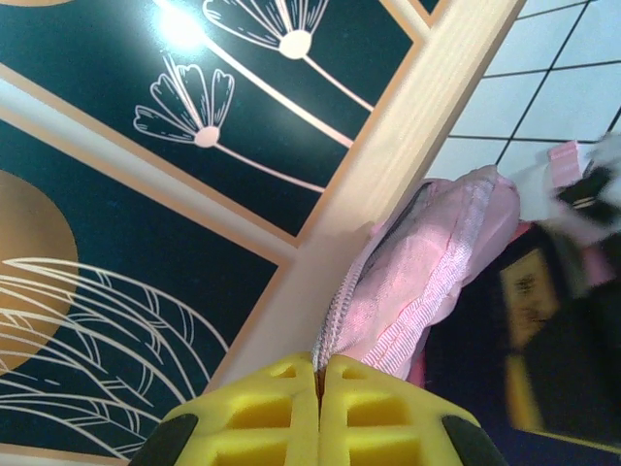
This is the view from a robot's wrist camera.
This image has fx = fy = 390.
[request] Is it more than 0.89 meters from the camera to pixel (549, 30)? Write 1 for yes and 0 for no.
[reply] 0
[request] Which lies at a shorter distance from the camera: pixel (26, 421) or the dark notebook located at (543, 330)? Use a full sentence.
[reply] Weighing pixel (26, 421) against the dark notebook located at (543, 330) for camera distance, the nearer is the dark notebook located at (543, 330).
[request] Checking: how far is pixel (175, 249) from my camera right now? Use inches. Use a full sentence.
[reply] Relative to the camera, pixel (175, 249) sits at a depth of 17.4 inches.
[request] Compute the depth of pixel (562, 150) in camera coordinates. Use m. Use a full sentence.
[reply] Measured from the camera, pixel (562, 150) is 0.407 meters away.
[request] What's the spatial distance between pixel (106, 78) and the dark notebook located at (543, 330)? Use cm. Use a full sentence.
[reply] The estimated distance from the dark notebook located at (543, 330) to pixel (106, 78) is 41.1 centimeters.
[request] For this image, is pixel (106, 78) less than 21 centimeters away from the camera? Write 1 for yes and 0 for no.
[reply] 0
